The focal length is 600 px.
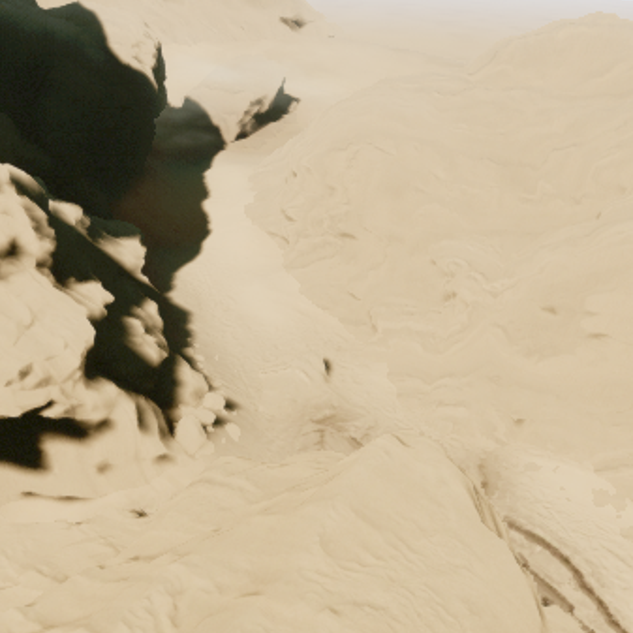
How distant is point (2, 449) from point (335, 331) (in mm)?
20136

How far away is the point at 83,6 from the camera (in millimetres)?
45573

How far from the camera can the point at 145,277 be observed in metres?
33.6

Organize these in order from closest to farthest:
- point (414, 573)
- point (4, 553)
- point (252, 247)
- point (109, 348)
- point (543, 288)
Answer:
1. point (414, 573)
2. point (4, 553)
3. point (109, 348)
4. point (543, 288)
5. point (252, 247)

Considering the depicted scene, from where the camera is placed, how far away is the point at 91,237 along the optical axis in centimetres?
3110

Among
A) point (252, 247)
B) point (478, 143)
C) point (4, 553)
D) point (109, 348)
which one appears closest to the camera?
point (4, 553)

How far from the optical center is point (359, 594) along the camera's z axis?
8485 millimetres

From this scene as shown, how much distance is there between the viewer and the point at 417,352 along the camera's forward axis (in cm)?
3212

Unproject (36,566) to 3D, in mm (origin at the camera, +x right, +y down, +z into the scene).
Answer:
(-5836, 5223, 11516)

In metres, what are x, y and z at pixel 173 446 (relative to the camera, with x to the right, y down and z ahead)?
(-5.70, 5.16, 22.94)

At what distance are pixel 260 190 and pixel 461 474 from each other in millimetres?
36991

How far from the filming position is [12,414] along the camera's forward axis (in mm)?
17522

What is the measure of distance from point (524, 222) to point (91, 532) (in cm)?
2694

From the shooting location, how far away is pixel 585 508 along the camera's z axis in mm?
26167

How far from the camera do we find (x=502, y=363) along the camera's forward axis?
29743 millimetres

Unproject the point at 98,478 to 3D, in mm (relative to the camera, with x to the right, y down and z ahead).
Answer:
(-8293, 6152, 21506)

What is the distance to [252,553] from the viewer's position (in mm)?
9265

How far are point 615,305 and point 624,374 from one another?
124 inches

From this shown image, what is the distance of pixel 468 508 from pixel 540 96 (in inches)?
1198

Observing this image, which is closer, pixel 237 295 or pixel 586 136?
pixel 586 136

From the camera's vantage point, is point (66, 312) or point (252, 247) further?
point (252, 247)

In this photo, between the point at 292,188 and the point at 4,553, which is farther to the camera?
the point at 292,188

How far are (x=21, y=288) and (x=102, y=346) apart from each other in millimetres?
3949
